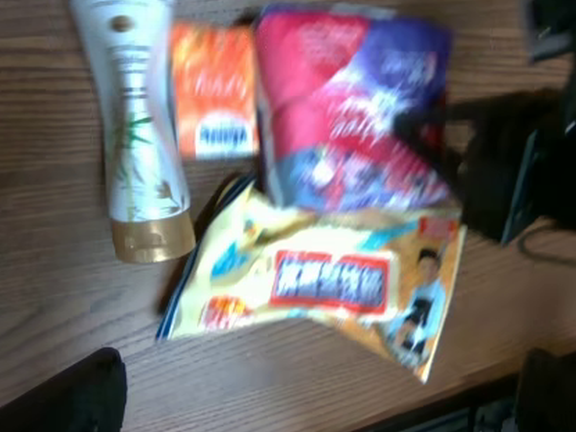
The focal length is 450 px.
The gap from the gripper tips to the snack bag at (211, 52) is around 0.214 metres.
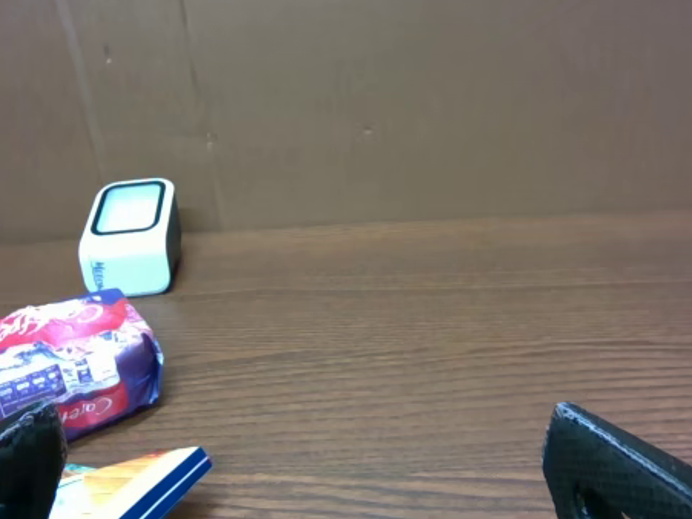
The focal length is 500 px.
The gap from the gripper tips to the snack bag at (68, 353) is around 0.277 metres.
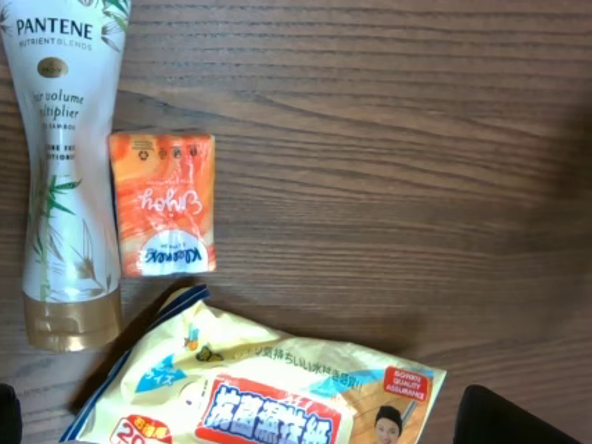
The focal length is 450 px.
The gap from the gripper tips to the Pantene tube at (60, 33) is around 0.160 metres.
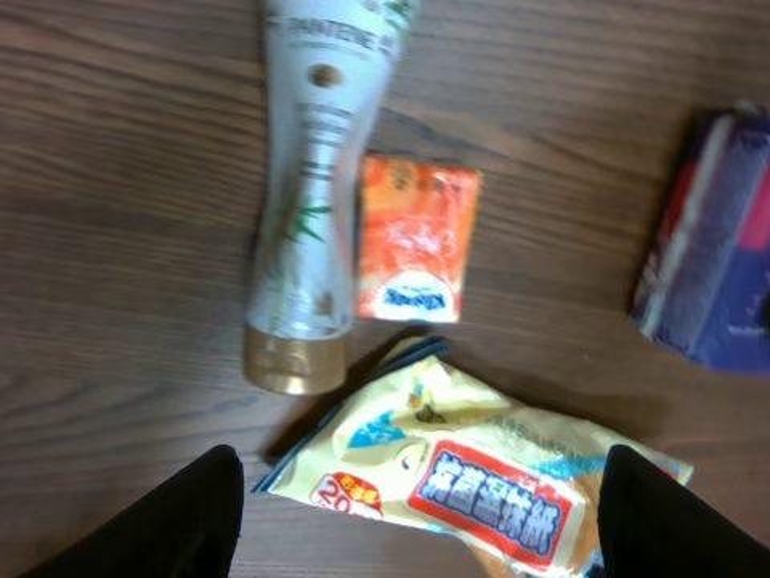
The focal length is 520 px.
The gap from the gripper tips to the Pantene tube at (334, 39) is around 0.153 metres.
